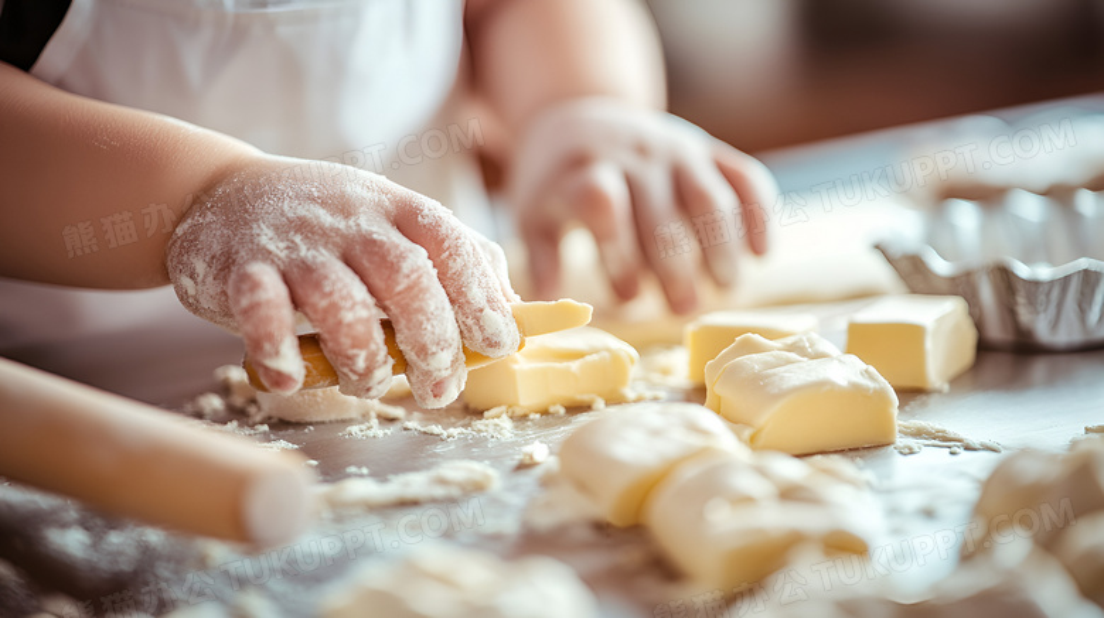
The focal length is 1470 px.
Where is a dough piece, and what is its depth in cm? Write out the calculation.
Location: (743, 519)
Edges: (644, 514), (859, 531)
Size in the image = sqrt((859 - 644)^2 + (531 - 514)^2) = 216 px
Actual size ≈ 6.0 cm
Distance from the camera = focal length * actual size / size in the image = 1470 * 6.0 / 216 = 40.8 cm
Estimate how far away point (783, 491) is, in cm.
41.8
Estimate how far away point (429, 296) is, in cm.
45.8
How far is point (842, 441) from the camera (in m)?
0.492
